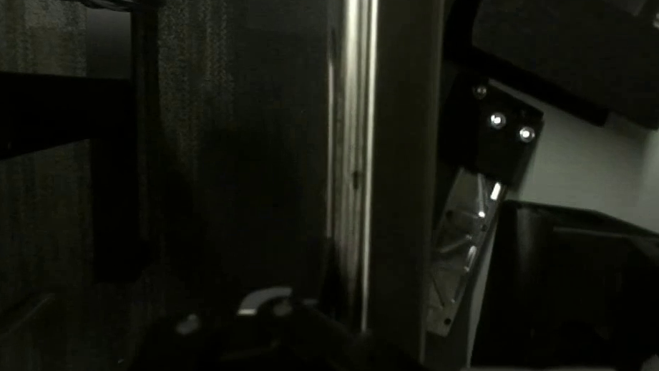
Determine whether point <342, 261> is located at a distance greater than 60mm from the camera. Yep.
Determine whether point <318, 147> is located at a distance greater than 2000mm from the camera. Nope.
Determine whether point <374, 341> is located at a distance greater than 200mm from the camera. Nope.
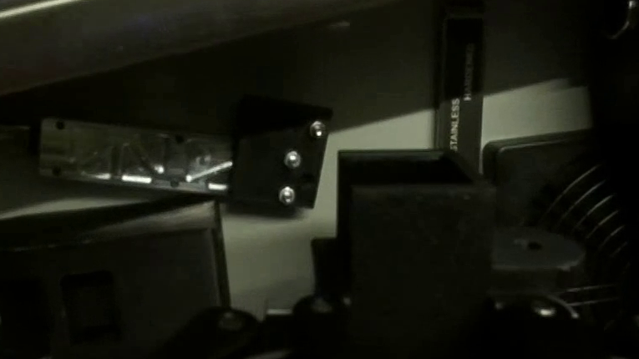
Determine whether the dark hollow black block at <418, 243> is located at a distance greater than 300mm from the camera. Nope.
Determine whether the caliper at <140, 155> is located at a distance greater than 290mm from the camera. Nope.
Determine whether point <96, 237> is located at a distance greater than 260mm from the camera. Nope.
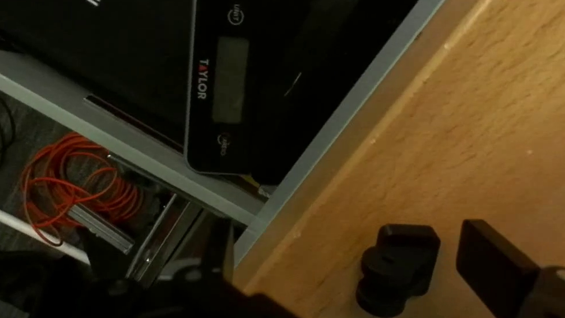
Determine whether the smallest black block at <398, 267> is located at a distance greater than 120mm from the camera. Yep.
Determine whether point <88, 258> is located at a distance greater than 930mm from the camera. Yep.
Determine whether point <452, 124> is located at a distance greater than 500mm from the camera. Nope.
